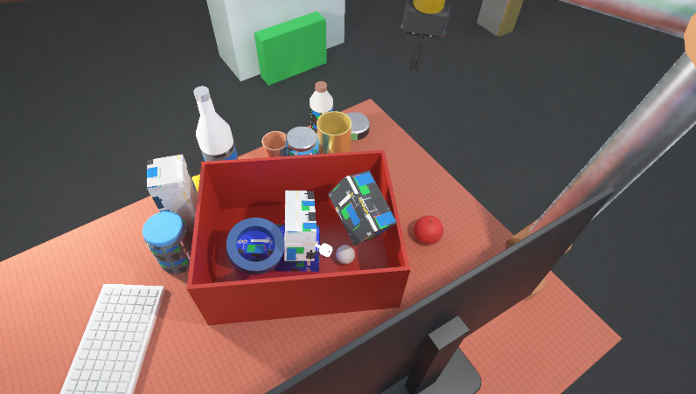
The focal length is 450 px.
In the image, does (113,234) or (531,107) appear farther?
(531,107)

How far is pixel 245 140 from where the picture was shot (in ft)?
6.884

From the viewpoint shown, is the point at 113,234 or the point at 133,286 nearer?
the point at 133,286

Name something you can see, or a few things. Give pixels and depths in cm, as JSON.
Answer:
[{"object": "ball", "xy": [345, 254], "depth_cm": 98.1}, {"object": "jar", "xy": [169, 241], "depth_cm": 89.3}, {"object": "box", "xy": [361, 207], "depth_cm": 85.5}]

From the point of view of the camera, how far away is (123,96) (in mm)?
2262

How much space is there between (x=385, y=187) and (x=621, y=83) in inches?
82.26

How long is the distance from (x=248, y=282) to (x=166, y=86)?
6.084ft

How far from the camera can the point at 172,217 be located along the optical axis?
92.6cm

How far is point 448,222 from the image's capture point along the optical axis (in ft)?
3.579

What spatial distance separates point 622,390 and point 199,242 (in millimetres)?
1426

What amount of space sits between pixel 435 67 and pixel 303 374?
7.387 ft

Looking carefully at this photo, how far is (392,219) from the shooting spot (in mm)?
878

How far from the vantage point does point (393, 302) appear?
931mm

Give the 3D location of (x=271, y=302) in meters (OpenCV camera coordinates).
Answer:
(-0.148, 0.205, 0.867)

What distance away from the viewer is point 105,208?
6.054ft

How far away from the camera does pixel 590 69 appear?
248.8 cm

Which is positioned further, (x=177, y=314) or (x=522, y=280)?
(x=177, y=314)

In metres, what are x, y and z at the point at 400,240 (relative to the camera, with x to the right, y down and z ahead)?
(0.100, 0.083, 0.857)
